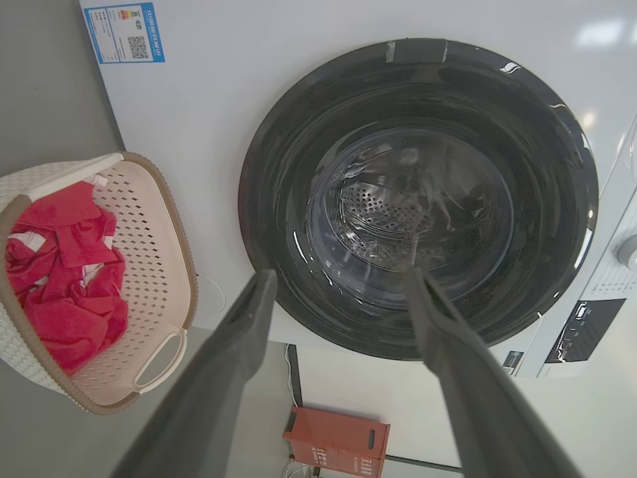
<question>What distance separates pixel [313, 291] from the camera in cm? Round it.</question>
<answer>approximately 58cm</answer>
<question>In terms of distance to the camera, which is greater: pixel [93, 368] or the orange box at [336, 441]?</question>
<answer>the orange box at [336, 441]</answer>
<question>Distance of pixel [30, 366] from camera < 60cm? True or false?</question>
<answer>true</answer>
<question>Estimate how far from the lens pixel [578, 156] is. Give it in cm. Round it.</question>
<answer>approximately 37cm</answer>
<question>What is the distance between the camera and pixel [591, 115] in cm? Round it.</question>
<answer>approximately 37cm</answer>
